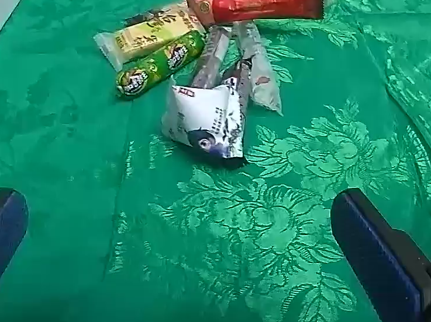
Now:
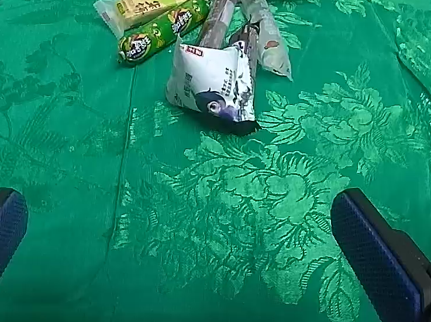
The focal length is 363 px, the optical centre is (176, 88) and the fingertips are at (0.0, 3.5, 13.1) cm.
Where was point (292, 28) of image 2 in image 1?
[284, 62]
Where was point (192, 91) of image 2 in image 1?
[184, 129]
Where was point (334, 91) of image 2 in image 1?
[322, 125]
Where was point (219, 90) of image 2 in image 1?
[209, 129]
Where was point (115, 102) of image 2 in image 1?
[112, 135]
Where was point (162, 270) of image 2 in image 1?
[154, 294]
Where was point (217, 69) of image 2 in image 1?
[207, 109]
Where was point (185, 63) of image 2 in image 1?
[178, 103]
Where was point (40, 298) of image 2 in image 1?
[38, 318]
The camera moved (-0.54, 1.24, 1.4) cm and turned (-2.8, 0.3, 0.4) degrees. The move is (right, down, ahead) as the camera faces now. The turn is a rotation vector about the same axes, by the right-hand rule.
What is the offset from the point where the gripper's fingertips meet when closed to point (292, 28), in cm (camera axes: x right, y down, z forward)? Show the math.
Match in image 1: (284, 62)
Lens distortion: too large to triangulate
Depth by eye ~ 30.7 cm
Right of the camera ~ 10.3 cm
Down from the camera ~ -5.3 cm
From the fingertips = (right, down, depth) - fingertips = (10.3, -5.3, 30.7) - (0.0, 3.5, 13.1) = (10.3, -8.8, 17.6) cm
Between the fingers? no
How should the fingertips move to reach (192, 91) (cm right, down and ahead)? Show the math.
Match in image 1: (184, 129)
Lens distortion: small
With the camera's turn undone = (184, 129) rotated by (2.8, -0.3, -0.4) degrees = (182, 111)
Parallax in y = 111 - 91 = 20 px
Pixels from centre = 111 - 88 = 23 px
Depth = (focal length * move down - pixels from centre * move ahead) / parallax = (363 * 1.24 - 23 * 1.4) / 20 = (450.12 - 32.2) / 20 = 417.92 / 20 = 20.9 cm
Right of the camera = (x - centre x) * depth / focal length = (192 - 176) * 20.9 / 363 = 0.9 cm
Down from the camera = (y - centre y) * depth / focal length = (91 - 88) * 20.9 / 363 = 0.2 cm
From the fingertips = (right, down, depth) - fingertips = (0.9, 0.2, 20.9) - (0.0, 3.5, 13.1) = (0.9, -3.3, 7.8) cm
Between the fingers? no
